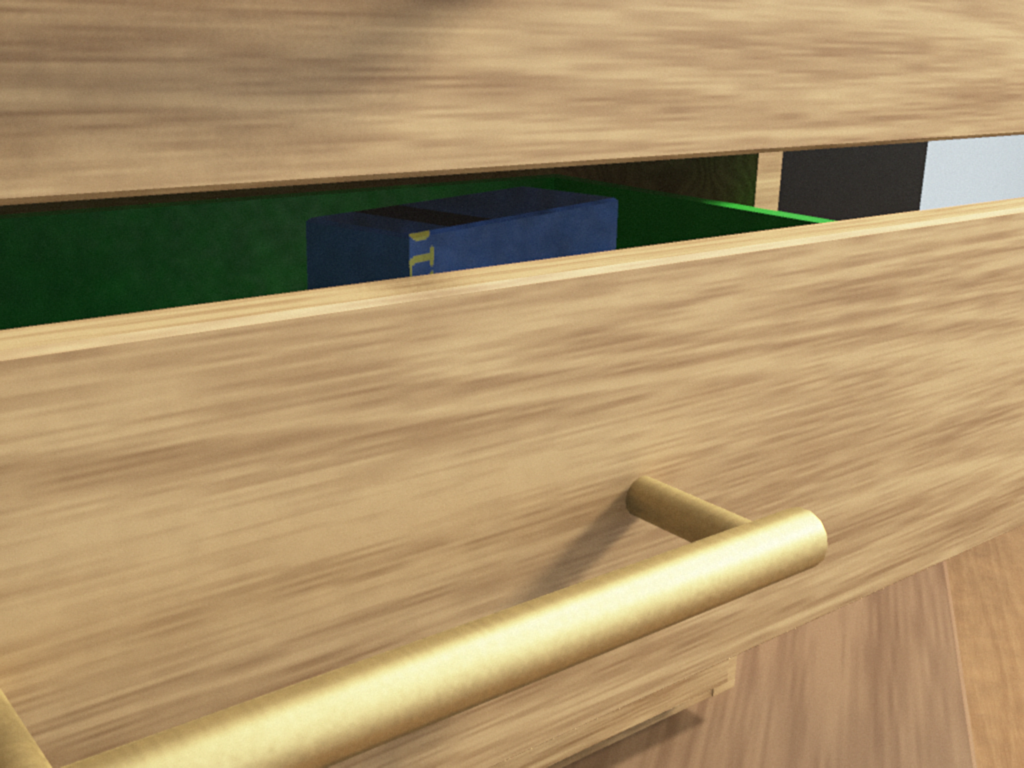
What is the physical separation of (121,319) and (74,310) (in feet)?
0.693

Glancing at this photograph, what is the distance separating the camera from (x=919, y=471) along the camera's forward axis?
281 millimetres

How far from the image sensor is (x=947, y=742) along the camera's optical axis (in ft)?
1.414

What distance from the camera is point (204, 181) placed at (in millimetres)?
164

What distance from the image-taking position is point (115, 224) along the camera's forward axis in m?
0.353

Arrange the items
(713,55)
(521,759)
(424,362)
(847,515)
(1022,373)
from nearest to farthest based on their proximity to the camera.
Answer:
1. (424,362)
2. (713,55)
3. (847,515)
4. (1022,373)
5. (521,759)

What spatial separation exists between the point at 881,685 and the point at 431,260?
1.049 feet

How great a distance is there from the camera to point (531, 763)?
15.04 inches

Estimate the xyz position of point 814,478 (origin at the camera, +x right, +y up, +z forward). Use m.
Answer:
(0.066, -0.021, 0.254)

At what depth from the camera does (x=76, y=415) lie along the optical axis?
0.483 feet

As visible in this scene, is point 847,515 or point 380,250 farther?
point 847,515

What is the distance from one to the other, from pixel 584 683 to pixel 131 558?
0.099m

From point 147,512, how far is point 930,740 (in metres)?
0.363

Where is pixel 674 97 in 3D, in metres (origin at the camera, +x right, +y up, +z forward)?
(0.031, 0.054, 0.218)

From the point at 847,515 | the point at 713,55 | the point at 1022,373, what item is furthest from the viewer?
the point at 1022,373

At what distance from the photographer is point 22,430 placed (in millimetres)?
144

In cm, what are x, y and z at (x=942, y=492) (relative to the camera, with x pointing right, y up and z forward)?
(10.8, -2.7, 29.1)

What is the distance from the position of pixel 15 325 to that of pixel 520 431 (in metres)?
0.209

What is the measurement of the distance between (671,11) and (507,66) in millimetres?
39

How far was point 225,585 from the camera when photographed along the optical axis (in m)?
0.167

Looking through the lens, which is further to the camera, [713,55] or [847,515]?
[847,515]

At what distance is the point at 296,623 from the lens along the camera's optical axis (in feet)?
0.580
